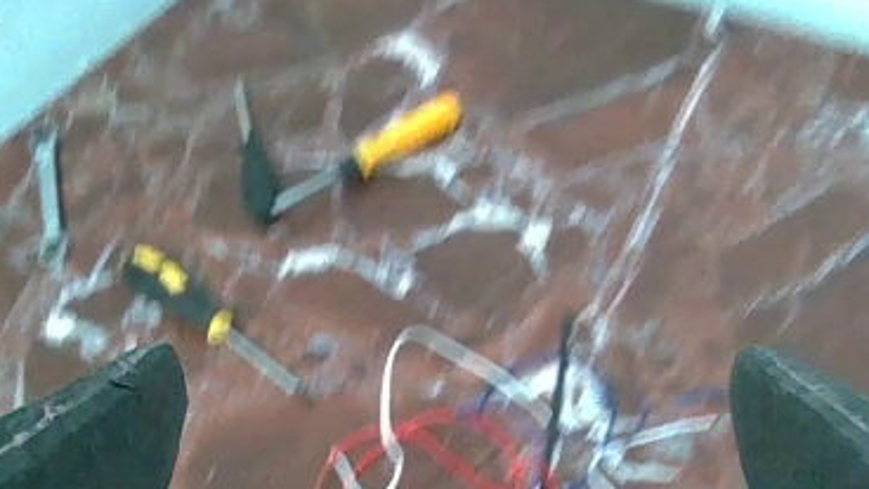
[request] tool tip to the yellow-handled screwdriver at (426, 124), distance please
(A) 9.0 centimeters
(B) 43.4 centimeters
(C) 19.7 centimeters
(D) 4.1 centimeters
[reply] B
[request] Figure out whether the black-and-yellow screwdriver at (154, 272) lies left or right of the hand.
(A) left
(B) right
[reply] A
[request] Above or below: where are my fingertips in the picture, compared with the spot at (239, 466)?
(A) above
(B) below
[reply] A
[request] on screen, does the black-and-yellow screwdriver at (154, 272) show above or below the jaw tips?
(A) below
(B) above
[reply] B
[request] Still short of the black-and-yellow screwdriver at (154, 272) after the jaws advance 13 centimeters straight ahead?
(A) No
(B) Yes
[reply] B
